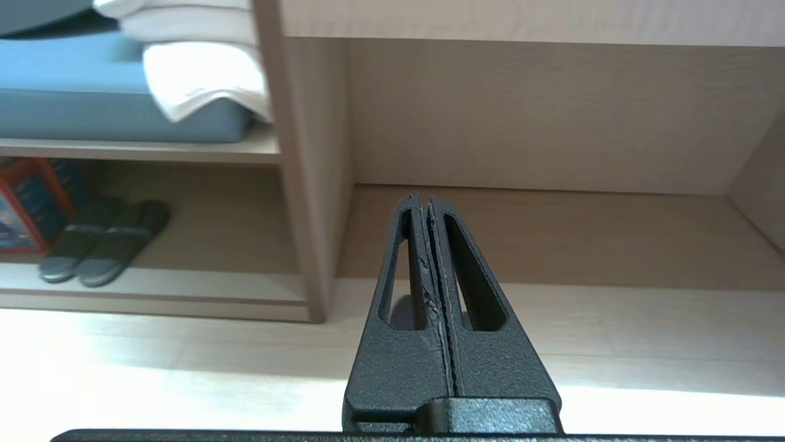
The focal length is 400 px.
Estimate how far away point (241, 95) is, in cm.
58.6
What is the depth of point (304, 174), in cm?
62.5
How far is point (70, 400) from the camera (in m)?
0.738
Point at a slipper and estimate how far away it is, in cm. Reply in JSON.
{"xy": [140, 223], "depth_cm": 95.8}
